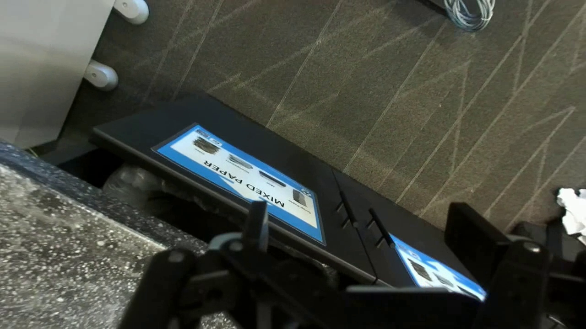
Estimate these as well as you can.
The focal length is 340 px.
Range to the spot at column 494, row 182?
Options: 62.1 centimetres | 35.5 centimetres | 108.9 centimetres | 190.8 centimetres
108.9 centimetres
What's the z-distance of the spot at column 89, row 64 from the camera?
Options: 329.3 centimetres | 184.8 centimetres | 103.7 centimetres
103.7 centimetres
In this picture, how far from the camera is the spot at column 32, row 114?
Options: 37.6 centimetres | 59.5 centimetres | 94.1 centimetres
94.1 centimetres
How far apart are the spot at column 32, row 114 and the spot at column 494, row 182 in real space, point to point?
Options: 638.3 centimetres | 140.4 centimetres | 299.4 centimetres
140.4 centimetres
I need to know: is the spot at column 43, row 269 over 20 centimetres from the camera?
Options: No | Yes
Yes
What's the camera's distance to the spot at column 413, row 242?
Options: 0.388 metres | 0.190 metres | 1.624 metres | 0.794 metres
0.794 metres
